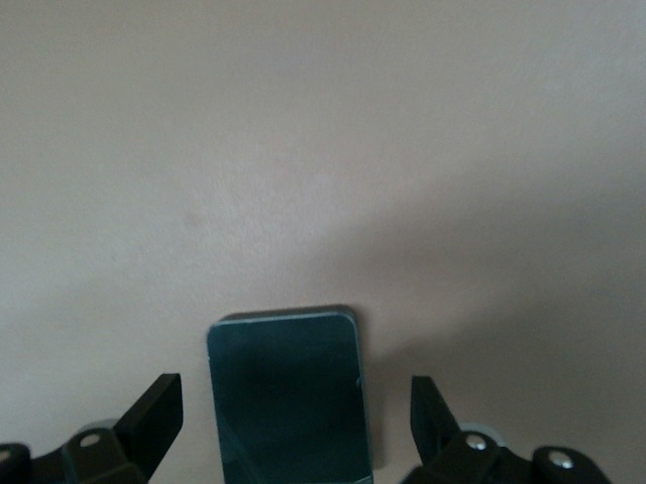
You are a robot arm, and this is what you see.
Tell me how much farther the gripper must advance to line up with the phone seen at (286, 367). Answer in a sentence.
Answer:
Measured along the approach axis, the fingertips are short of the phone seen at (286, 367) by 20 mm.
